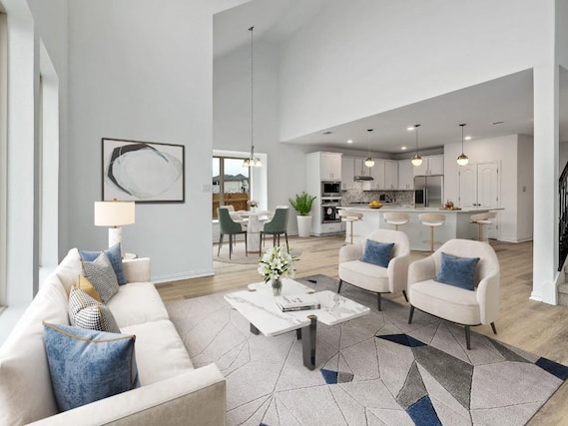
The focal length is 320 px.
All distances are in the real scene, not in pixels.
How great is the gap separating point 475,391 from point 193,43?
5037mm

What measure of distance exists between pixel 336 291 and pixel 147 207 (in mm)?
2756

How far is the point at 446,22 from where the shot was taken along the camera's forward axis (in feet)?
15.4

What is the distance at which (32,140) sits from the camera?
82.7 inches

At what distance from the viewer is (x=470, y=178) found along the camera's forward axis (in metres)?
8.58

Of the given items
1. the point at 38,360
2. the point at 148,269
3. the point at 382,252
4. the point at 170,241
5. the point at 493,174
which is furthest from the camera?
the point at 493,174

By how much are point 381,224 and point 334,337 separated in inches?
183

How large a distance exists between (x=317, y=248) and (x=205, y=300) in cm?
370

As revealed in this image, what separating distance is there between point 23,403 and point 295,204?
7900mm

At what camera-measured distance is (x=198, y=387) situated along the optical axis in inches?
45.3

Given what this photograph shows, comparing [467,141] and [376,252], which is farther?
[467,141]

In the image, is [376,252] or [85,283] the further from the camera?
[376,252]

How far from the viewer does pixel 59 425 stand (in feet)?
3.00

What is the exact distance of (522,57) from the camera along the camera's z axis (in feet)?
12.8

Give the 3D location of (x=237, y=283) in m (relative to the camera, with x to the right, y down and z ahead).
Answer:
(-0.66, 0.99, 4.37)

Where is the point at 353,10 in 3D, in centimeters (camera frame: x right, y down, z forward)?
(137, -400, 631)

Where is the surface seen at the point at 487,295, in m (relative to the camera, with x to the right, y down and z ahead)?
(1.61, 0.66, 2.58)

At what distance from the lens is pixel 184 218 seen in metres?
4.52

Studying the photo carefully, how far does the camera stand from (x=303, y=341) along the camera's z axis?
2274 millimetres

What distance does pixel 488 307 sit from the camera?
2.60 meters

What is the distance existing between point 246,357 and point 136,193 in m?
2.79

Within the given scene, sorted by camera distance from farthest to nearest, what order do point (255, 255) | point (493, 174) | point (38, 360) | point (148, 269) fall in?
point (493, 174)
point (255, 255)
point (148, 269)
point (38, 360)

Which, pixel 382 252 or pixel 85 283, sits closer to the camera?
pixel 85 283
